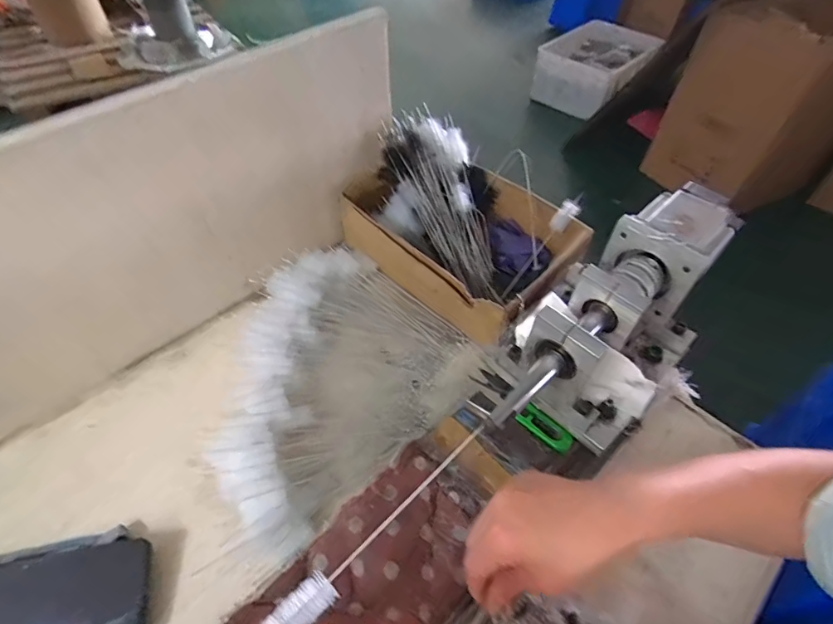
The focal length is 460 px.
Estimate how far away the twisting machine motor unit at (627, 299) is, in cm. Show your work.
Endpoints: (545, 416), (742, 220)
Actual size ≈ 27.0 cm
Size in pixels = √((742 − 545)² + (416 − 220)²) = 278 px
Depth = focal length × actual size / size in pixels = 460 × 27.0 / 278 = 44.7 cm
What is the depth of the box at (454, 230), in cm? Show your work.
Endpoints: (385, 123), (570, 265)
Actual size ≈ 30.2 cm
Size in pixels = √((570 − 385)² + (265 − 123)²) = 233 px
Depth = focal length × actual size / size in pixels = 460 × 30.2 / 233 = 59.6 cm
